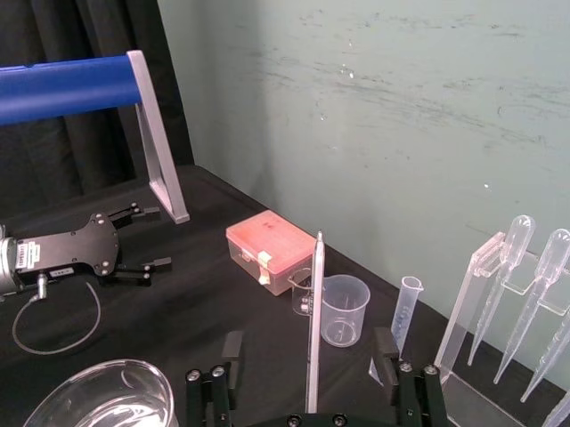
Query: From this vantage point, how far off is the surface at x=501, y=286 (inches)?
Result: 10 inches.
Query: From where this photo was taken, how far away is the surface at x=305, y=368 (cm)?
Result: 39 centimetres.
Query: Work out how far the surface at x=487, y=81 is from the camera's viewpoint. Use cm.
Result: 54 centimetres.
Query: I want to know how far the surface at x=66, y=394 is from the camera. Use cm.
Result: 25 centimetres.
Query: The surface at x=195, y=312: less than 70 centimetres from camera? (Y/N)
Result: Y.
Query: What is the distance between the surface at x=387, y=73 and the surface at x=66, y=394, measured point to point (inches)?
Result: 27 inches.
